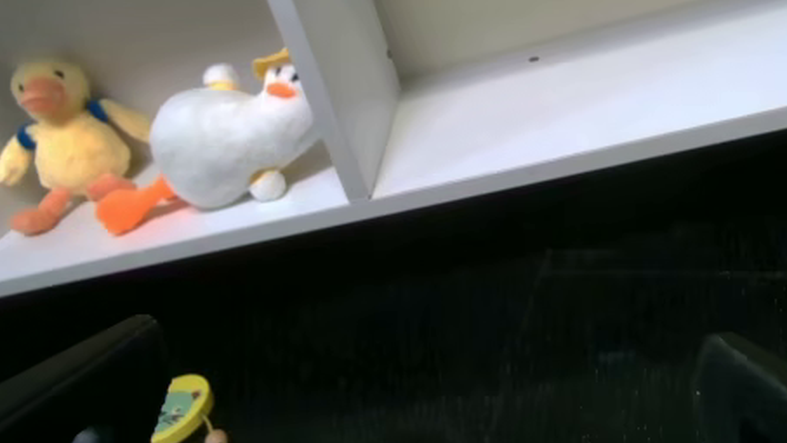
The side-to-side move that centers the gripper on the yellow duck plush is 28 cm to the left.
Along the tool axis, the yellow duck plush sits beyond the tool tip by 30 cm.
